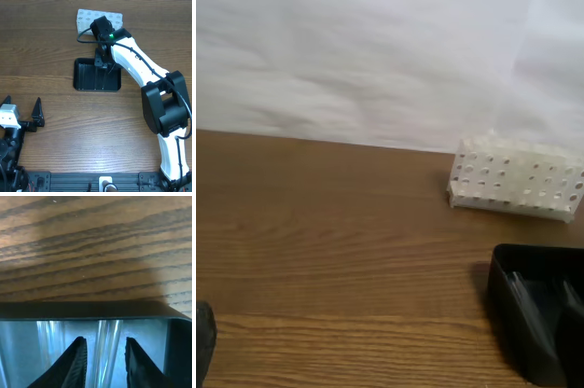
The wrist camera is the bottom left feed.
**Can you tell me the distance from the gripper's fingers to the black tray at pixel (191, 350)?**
approximately 5.3 cm

